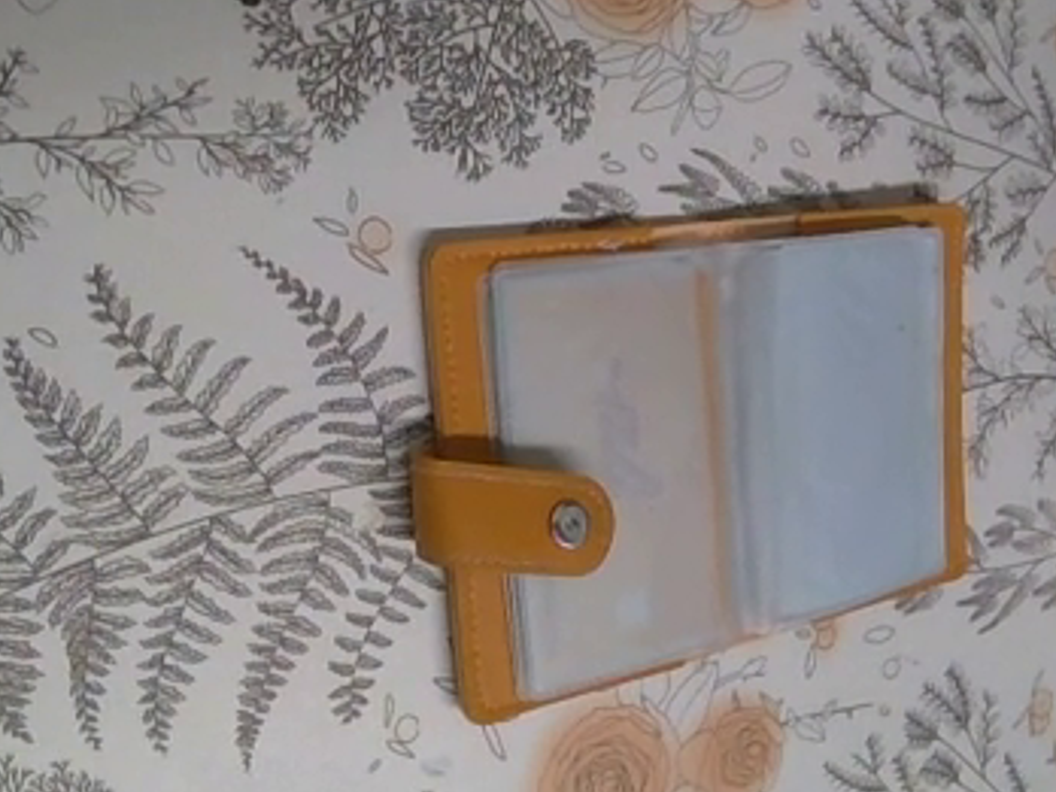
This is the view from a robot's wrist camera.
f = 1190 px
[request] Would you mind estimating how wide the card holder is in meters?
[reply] 0.100
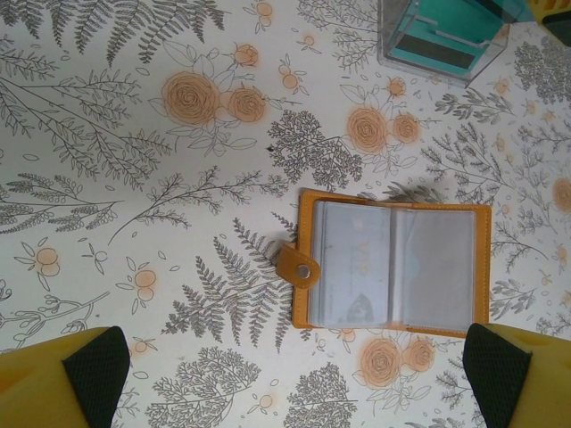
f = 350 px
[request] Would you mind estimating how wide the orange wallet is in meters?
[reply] 0.102
